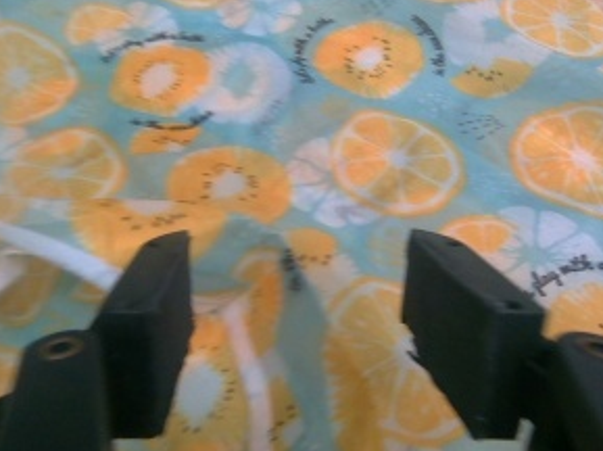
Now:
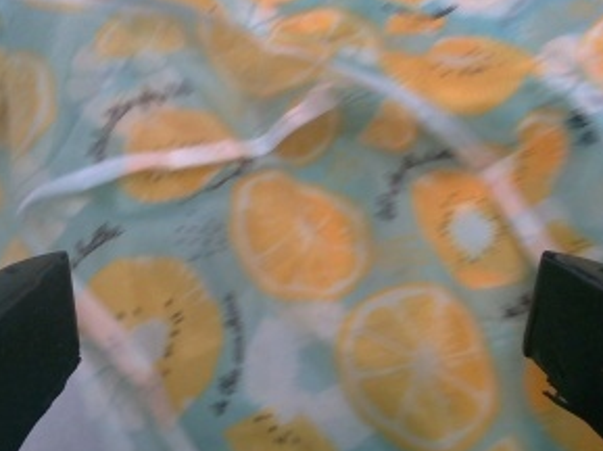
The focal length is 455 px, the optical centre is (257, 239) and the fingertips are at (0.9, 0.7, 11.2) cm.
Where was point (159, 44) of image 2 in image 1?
out of view
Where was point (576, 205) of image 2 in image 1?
[292, 361]
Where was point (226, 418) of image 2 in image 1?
out of view
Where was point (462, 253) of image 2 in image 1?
[184, 422]
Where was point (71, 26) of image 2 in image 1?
out of view
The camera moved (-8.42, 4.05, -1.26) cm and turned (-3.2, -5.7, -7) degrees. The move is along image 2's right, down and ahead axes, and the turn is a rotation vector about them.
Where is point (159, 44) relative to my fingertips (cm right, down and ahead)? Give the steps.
Same point in image 1: out of view, so can't triangulate
Depth by eye ≈ 18.0 cm
Right of the camera = (x - centre x) · depth / focal length = (159 - 257) · 18.0 / 455 = -3.9 cm
Down from the camera = (y - centre y) · depth / focal length = (44 - 239) · 18.0 / 455 = -7.7 cm
From the fingertips = (right, down, depth) - fingertips = (-3.9, -7.7, 18.0) - (0.9, 0.7, 11.2) = (-4.8, -8.4, 6.8) cm
Would the fingertips close on that exact spot? no
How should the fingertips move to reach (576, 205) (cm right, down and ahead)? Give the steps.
Same point in image 1: (292, 361)
Lens distortion: small
Without the rotation = (292, 361) rotated by (3.2, 5.7, 7) degrees = (323, 341)
Parallax in x = 323 - 576 = -253 px
Pixels from centre = 323 - 257 = 66 px
Depth = (focal length · move right - pixels from centre · move ahead) / parallax = (455 · (-8.42) - 66 · (-1.26)) / (-253) = (-3831.1 - (-83.16)) / (-253) = -3747.94 / (-253) = 14.8 cm
Right of the camera = (x - centre x) · depth / focal length = (576 - 257) · 14.8 / 455 = 10.4 cm
Down from the camera = (y - centre y) · depth / focal length = (205 - 239) · 14.8 / 455 = -1.1 cm
From the fingertips = (right, down, depth) - fingertips = (10.4, -1.1, 14.8) - (0.9, 0.7, 11.2) = (9.5, -1.8, 3.6) cm
Would the fingertips close on that exact spot? no
